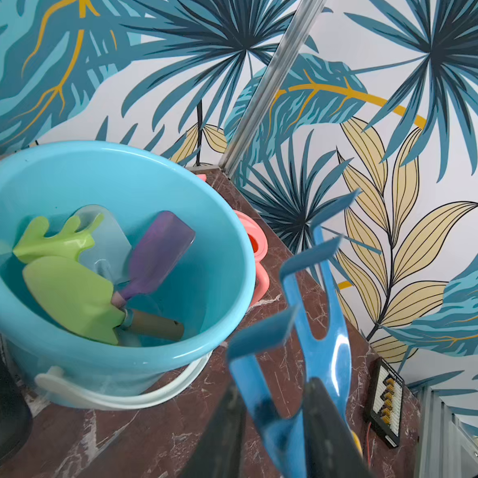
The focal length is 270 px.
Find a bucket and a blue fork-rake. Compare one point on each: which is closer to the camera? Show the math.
Bucket: pixel (53, 178), depth ~ 24.0 cm
Blue fork-rake: pixel (334, 345), depth ~ 12.6 cm
Comparison: 12.6 < 24.0
Answer: blue fork-rake
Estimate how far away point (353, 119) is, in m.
0.587
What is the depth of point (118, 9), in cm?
35.7
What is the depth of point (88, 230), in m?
0.283
